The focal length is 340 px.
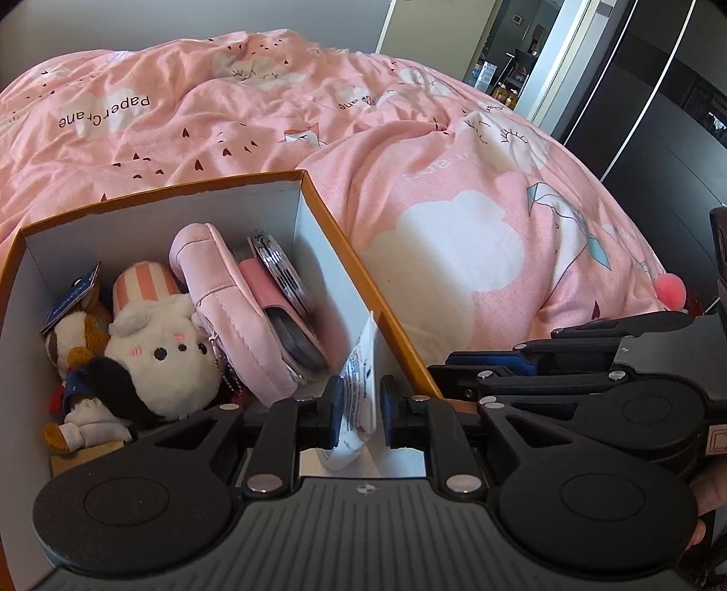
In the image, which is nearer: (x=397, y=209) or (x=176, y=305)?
(x=176, y=305)

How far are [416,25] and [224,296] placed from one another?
89.07 inches

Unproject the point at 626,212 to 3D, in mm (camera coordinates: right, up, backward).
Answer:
(1384, 484, -1348)

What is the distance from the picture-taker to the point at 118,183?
0.849 ft

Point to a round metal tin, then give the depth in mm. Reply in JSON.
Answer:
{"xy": [282, 273], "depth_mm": 214}

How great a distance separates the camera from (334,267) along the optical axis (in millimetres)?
208

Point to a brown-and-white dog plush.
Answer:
(68, 341)

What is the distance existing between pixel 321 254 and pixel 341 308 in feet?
0.127

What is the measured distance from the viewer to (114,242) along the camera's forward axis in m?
0.185

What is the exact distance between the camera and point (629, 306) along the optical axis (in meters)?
0.257

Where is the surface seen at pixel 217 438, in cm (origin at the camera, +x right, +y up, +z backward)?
(-3.6, -3.3, -7.4)

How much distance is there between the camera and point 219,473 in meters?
0.066

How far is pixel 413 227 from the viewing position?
251 mm

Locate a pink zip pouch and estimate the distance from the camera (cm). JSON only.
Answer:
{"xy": [227, 328], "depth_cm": 17.3}

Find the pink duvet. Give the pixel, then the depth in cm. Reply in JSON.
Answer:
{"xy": [455, 227], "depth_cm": 23.7}

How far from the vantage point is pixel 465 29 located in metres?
1.674

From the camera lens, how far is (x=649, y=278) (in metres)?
0.490

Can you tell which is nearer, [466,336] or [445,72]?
[466,336]

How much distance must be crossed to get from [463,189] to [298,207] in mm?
130

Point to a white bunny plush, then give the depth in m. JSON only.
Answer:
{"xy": [159, 359], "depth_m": 0.168}

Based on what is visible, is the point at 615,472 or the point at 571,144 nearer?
the point at 615,472

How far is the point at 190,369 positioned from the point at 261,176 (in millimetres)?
134
